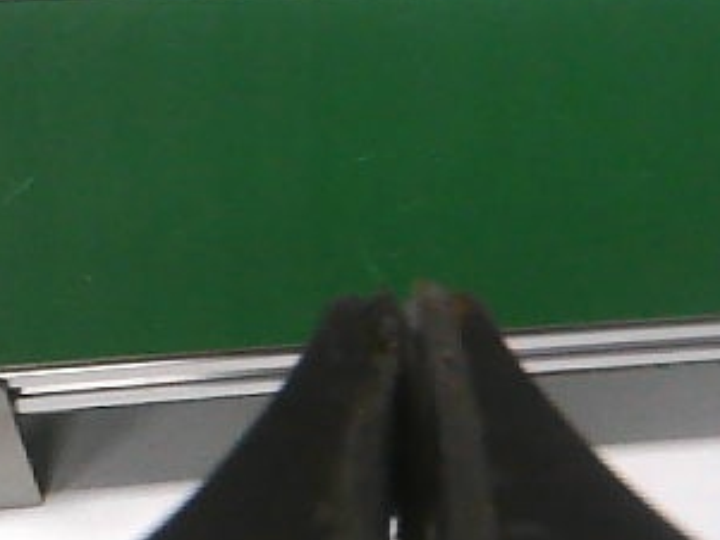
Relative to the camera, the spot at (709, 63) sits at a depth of 0.40 m.
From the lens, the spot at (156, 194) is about 0.36 m away.
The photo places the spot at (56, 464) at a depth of 0.38 m.
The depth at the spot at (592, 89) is 0.39 m.
